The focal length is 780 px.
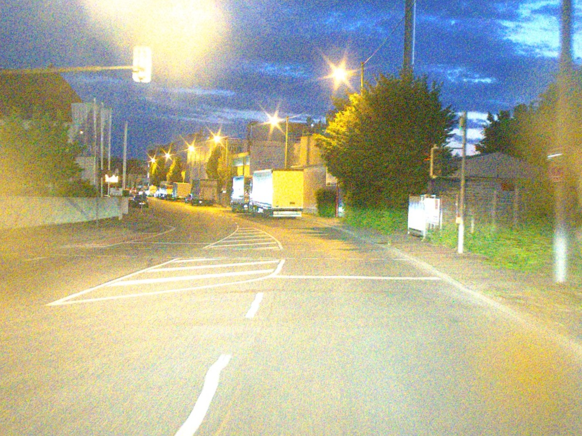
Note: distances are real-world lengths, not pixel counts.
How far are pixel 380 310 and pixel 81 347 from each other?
509 cm

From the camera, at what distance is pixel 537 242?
17385mm

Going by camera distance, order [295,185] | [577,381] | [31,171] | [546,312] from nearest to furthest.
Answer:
[577,381] → [546,312] → [31,171] → [295,185]

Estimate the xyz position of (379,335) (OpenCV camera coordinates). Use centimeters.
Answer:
(108, 137, 944)

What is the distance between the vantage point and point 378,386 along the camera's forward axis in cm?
684

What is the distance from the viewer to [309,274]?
18.5 metres

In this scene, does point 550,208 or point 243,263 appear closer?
point 550,208

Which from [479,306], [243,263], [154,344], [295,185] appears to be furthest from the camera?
[295,185]

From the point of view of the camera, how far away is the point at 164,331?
9.65m

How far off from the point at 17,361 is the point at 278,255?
58.1 ft

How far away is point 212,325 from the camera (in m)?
10.2

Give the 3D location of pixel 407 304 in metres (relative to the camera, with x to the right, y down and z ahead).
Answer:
(1.93, 1.37, 12.74)

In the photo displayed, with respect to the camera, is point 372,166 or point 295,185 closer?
point 372,166

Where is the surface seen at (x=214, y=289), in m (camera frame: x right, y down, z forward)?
(-1.43, 1.30, 14.80)

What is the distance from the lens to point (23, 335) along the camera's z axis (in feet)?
30.8

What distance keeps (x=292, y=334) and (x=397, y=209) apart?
29718 millimetres

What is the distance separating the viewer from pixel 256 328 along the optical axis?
394 inches

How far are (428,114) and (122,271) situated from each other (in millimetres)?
23258

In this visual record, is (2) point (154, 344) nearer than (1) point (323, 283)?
Yes

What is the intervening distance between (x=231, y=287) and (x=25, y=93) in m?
58.9

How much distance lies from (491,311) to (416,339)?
2.93 metres

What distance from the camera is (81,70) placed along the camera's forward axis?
956 inches

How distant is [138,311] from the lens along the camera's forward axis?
11.5 meters
